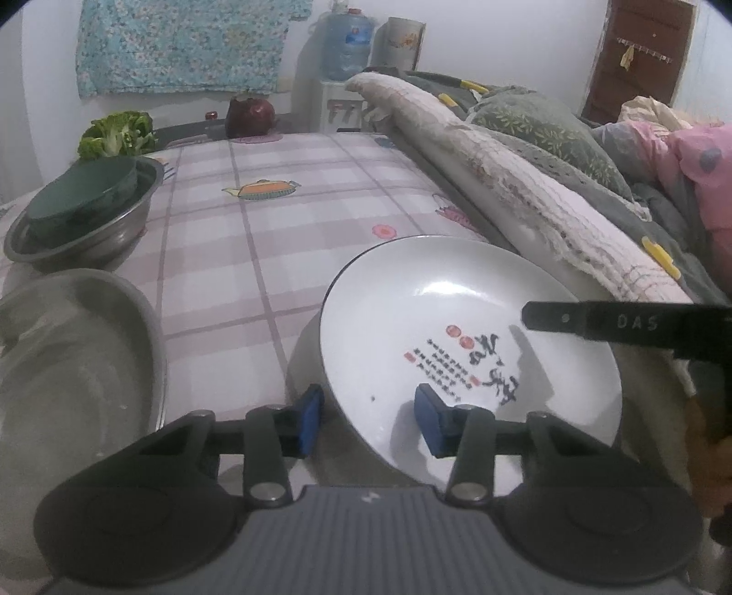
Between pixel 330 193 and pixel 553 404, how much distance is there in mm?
273

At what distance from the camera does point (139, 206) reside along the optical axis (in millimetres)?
200

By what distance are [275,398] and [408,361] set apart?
0.074 m

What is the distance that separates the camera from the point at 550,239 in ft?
0.921

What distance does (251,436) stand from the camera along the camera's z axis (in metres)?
0.082

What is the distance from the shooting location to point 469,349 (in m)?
0.199

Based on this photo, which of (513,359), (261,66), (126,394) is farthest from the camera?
(261,66)

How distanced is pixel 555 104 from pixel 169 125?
6.342ft

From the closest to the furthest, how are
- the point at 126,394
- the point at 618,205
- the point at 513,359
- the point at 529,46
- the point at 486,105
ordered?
the point at 126,394 → the point at 513,359 → the point at 618,205 → the point at 486,105 → the point at 529,46

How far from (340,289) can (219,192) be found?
0.216 m

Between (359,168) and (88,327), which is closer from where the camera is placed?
(88,327)

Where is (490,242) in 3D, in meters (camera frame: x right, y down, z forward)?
(0.123, -0.070, 0.326)

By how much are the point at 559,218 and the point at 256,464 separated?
1.065 feet

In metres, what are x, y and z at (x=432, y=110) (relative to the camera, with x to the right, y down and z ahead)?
(0.097, -0.307, 0.449)

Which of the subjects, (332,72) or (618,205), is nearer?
(618,205)

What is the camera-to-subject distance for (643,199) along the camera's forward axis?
17.72 inches

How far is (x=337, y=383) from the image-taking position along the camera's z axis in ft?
0.501

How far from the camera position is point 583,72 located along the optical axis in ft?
6.125

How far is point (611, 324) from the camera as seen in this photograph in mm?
130

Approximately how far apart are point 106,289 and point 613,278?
36.0 centimetres

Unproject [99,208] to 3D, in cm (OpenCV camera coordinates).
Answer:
(-20.2, -7.7, 18.7)

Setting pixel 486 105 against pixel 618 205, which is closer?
pixel 618 205

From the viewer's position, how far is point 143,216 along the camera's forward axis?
0.228m
